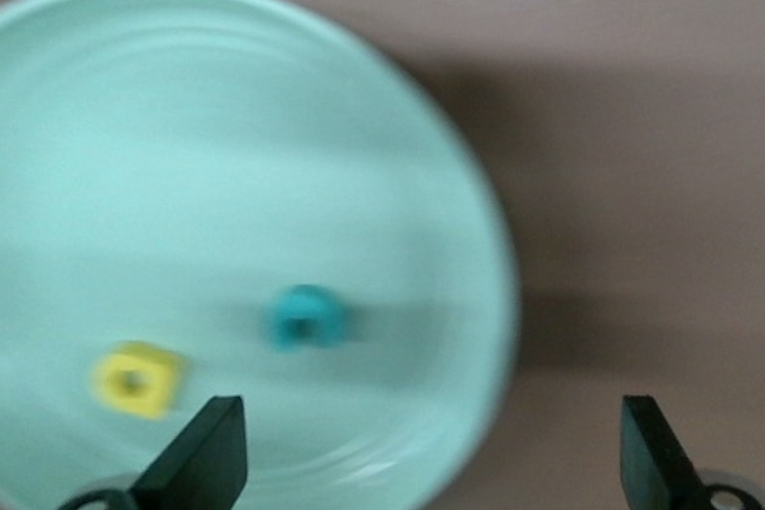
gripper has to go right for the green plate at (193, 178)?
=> No.
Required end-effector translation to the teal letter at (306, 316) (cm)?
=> Left 4.7 cm, up 0.8 cm and forward 5.1 cm.
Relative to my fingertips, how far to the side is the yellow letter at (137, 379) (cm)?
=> Left 10.8 cm.
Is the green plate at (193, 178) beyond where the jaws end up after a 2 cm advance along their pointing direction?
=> Yes.
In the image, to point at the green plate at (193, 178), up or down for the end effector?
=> Up.
